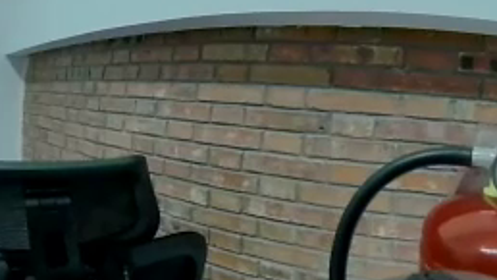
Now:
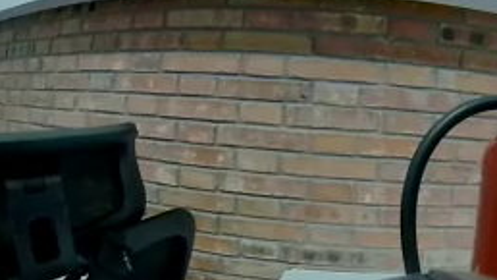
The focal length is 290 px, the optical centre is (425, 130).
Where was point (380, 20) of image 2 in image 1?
[396, 51]
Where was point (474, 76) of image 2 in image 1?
[495, 106]
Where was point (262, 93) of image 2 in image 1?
[284, 124]
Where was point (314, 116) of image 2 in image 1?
[332, 147]
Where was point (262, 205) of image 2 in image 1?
[281, 230]
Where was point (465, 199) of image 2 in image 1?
hidden
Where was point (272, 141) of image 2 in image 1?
[292, 170]
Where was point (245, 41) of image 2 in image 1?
[269, 74]
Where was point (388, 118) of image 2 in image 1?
[403, 151]
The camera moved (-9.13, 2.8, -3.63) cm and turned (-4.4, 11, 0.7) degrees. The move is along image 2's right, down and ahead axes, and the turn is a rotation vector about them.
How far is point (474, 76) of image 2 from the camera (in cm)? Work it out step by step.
In image 1: (495, 106)
Lens distortion: small
With the camera's turn undone = (495, 106) rotated by (4.4, -11, -0.7) degrees = (438, 84)
Parallax in x = 438 - 474 = -36 px
Pixels from centre = 438 - 425 = 13 px
Depth = (focal length * move right - pixels from centre * move ahead) / parallax = (290 * (-9.13) - 13 * (-3.63)) / (-36) = (-2647.7 - (-47.19)) / (-36) = -2600.51 / (-36) = 72.2 cm
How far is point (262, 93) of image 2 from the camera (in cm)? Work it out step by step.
In image 1: (284, 124)
Lens distortion: too large to triangulate
Depth by eye ≈ 65.3 cm
